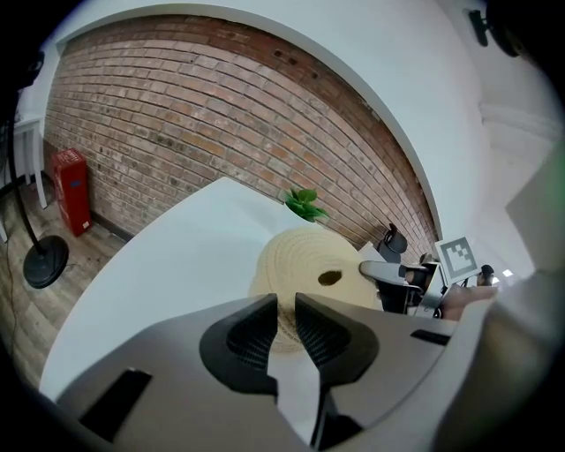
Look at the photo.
Is the spot at pixel (x=359, y=124) set back farther from the camera than the spot at pixel (x=374, y=219)? Format: JSON
Answer:
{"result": false}
Report the depth difference of the spot at pixel (x=190, y=241) with respect to the spot at pixel (x=178, y=262). [centimeters] Format: JSON
Answer:
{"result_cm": 4.4}
Need depth of the spot at pixel (x=317, y=199) from the camera. [centimeters] Format: JSON
Answer:
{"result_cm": 72.4}
Of the two, the spot at pixel (x=207, y=329) and the spot at pixel (x=216, y=293), which one is farther back? Format: JSON
Answer:
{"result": "spot at pixel (x=216, y=293)"}
Length of the straight line joining the spot at pixel (x=190, y=241) and the spot at pixel (x=359, y=124) in centimeters? Format: JSON
Answer:
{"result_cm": 85.0}
